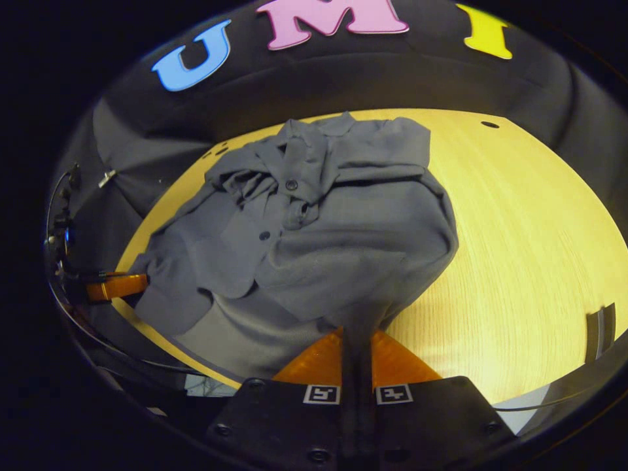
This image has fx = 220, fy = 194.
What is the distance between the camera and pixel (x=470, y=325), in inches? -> Maybe 4.8 in.
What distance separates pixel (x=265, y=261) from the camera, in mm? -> It's 218 mm away.
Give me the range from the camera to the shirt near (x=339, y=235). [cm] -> It's about 20.7 cm away.
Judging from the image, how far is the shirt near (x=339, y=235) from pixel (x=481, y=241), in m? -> Estimated: 0.153 m.
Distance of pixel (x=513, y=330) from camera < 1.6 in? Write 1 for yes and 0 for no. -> 0
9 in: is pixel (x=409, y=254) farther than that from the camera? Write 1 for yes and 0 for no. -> 0
